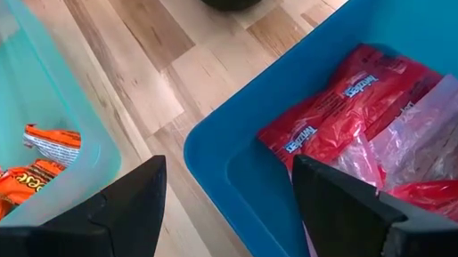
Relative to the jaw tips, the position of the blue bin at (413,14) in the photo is higher.
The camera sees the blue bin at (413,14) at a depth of 187 mm.
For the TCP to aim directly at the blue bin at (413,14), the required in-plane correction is 124 mm to the right and 53 mm up.
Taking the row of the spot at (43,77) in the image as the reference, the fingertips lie below it.
